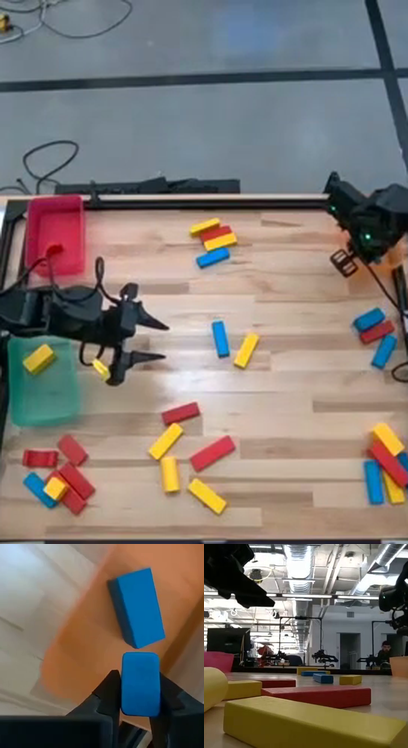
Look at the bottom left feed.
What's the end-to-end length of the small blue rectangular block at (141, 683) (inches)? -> 1.0
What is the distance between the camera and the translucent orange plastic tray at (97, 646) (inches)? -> 6.9
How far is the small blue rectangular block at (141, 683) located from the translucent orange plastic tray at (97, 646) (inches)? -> 4.2
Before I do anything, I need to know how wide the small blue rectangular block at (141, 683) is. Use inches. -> 0.6
